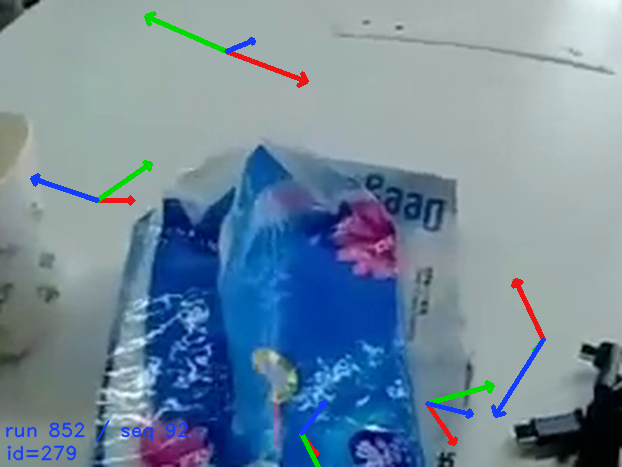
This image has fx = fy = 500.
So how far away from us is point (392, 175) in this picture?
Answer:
~218 mm
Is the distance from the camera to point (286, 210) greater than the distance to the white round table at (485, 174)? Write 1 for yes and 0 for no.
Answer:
0
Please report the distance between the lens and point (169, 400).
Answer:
~153 mm
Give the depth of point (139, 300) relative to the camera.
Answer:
~179 mm
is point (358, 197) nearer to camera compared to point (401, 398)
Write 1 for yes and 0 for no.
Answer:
0
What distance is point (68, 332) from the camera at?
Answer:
~196 mm
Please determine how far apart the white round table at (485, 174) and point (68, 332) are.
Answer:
~235 mm
